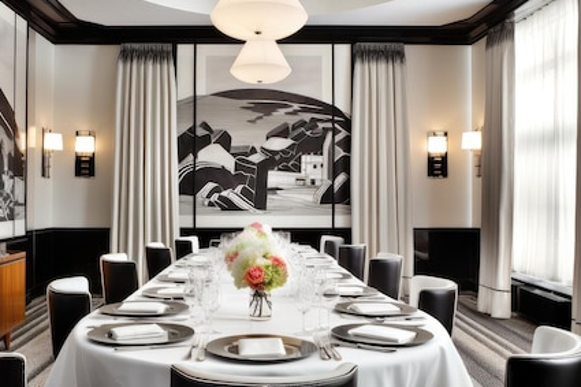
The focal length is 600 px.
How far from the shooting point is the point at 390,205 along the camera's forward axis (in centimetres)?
773

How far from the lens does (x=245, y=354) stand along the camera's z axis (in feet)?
6.36

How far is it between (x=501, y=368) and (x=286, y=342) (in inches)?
121

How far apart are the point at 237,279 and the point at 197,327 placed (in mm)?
260

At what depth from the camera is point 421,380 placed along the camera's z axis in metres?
2.10

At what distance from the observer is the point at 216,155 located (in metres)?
7.74

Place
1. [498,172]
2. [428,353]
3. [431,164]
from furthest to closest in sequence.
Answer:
[431,164] > [498,172] > [428,353]

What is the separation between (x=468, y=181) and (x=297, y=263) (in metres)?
5.36

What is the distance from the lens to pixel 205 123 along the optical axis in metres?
7.73

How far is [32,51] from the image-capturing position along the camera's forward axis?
6916 mm

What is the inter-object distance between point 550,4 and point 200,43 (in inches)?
160

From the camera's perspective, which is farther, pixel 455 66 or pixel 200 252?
pixel 455 66

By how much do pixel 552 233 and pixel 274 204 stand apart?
10.8ft

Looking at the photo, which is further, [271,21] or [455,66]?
[455,66]

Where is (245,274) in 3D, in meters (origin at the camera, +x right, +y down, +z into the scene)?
(-0.18, 0.33, 2.41)

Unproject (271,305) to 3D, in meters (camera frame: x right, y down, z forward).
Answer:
(-0.09, 0.54, 2.86)

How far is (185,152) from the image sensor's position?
25.3 feet

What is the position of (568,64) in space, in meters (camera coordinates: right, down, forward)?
(2.60, -1.21, 5.79)

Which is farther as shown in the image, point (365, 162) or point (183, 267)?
point (365, 162)

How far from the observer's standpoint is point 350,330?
2.30 metres

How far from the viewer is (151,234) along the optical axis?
7.51m

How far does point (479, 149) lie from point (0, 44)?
5653 millimetres

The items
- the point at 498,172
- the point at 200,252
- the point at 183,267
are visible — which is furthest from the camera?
the point at 498,172
